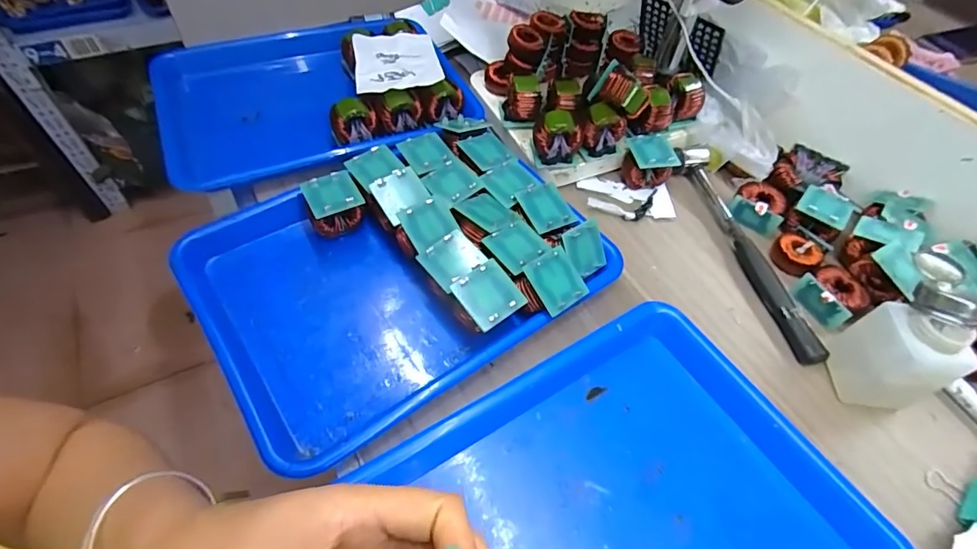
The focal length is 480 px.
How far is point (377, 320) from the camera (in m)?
0.39
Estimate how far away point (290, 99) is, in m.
0.53
